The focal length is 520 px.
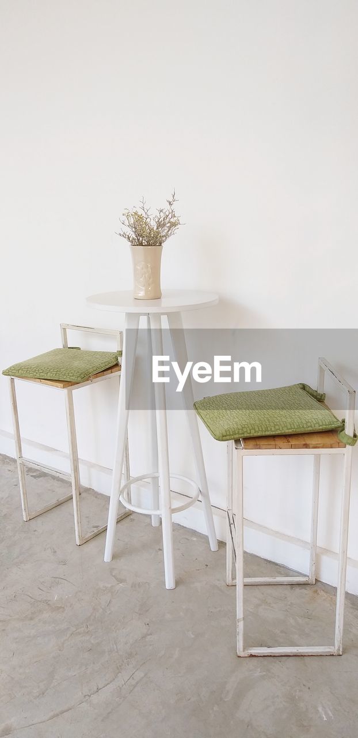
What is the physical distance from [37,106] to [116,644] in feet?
7.45

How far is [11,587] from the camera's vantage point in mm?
1901

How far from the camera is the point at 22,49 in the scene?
2.41 meters

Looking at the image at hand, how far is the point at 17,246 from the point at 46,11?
3.45 ft

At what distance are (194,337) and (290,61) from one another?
100 centimetres

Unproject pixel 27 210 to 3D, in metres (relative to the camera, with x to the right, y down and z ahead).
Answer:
(-0.75, -0.79, 2.58)

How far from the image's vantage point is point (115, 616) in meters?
1.74

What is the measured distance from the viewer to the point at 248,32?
1.72 m

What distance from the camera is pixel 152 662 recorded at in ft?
5.09

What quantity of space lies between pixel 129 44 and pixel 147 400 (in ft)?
4.74

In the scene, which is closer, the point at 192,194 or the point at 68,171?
the point at 192,194

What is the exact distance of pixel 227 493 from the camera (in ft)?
6.25

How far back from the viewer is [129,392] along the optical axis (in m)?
1.86

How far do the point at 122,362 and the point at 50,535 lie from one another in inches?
35.9

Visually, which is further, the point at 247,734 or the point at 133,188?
the point at 133,188

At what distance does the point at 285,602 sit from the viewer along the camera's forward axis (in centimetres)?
179

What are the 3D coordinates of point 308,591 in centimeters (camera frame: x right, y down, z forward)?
(46, 79, 184)

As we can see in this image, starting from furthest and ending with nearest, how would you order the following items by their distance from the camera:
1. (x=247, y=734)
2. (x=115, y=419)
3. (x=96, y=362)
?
(x=115, y=419) → (x=96, y=362) → (x=247, y=734)

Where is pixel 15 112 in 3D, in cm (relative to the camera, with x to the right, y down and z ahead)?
(-79, -124, 252)

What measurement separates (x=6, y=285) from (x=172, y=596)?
1.84m

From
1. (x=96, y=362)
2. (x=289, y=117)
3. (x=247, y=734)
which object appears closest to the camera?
(x=247, y=734)

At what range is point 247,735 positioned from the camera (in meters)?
1.32

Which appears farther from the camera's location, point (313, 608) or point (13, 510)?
point (13, 510)
